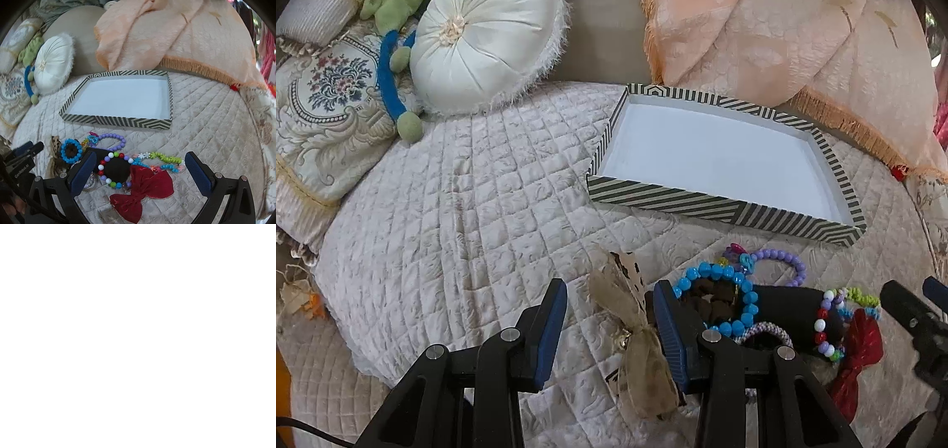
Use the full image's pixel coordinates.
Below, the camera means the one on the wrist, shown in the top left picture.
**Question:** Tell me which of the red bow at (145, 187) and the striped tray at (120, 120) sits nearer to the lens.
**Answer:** the red bow

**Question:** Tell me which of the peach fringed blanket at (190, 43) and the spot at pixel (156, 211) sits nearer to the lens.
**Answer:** the spot at pixel (156, 211)

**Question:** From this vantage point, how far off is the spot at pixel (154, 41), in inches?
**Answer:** 12.4 inches

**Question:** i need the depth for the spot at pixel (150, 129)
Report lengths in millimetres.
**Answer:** 242 millimetres

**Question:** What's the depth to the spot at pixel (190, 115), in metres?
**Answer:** 0.257 metres

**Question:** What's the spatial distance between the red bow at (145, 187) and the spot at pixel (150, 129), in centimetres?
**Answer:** 13.2 centimetres

